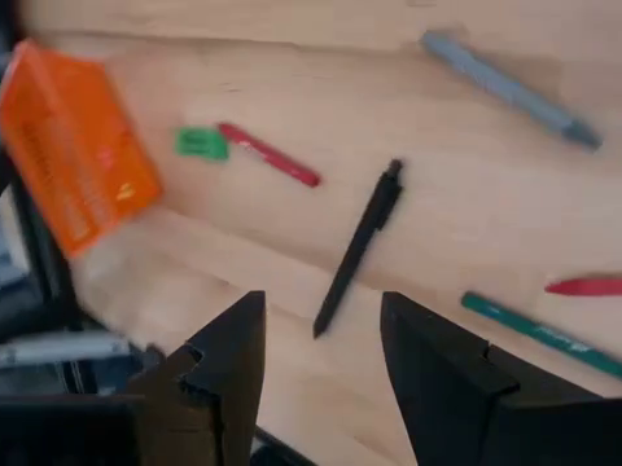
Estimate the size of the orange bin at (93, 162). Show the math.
Physical size ≈ 15.0 cm
Opposite edges: (22, 43), (114, 226)
Size in the image = √((114 - 22)² + (226 - 43)²) = 205 px
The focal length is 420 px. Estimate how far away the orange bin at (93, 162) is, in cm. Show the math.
Depth = focal length · physical size / size in the image = 420 · 15.0 / 205 = 30.7 cm
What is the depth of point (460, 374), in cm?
6.8
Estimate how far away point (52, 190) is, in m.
0.394
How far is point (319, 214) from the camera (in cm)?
27.0
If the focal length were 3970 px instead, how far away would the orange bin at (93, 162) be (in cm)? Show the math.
Depth = focal length · physical size / size in the image = 3970 · 15.0 / 205 = 290.5 cm
